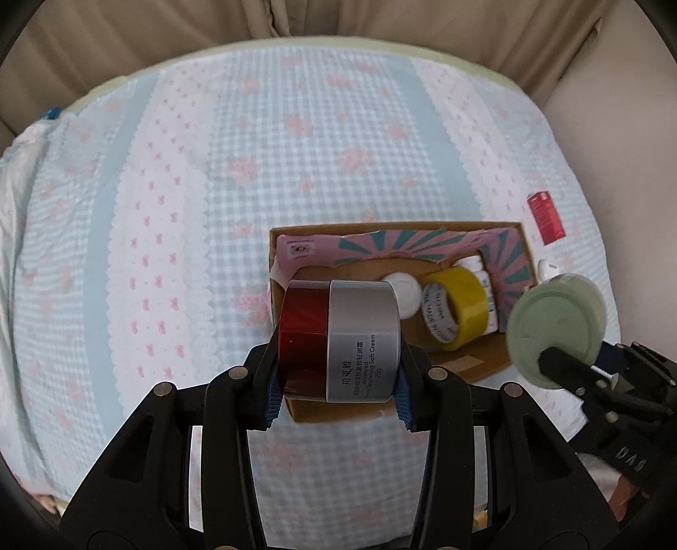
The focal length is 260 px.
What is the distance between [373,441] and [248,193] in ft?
1.17

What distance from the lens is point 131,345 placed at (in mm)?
245

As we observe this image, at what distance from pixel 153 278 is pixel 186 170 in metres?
0.16

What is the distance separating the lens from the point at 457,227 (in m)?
0.26

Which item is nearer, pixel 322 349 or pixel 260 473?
pixel 322 349

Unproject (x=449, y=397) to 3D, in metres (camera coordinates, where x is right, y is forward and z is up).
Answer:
(0.032, 0.064, -0.040)

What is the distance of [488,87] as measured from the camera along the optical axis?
50.3 centimetres

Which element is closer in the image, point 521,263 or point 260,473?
point 260,473

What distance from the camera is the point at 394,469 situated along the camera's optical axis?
0.829 ft

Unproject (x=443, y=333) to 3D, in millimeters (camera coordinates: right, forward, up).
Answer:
(115, 265, -80)

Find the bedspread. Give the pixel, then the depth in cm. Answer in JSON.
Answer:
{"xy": [295, 169], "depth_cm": 34.5}

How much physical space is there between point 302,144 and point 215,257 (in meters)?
0.20

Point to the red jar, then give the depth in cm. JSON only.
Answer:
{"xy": [342, 338], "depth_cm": 8.4}

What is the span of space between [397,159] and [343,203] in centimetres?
12.2

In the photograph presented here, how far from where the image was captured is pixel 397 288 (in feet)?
0.92

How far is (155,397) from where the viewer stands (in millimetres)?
58

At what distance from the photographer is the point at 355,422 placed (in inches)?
10.54

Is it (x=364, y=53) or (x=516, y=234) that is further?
(x=364, y=53)

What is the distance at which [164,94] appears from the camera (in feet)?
1.16
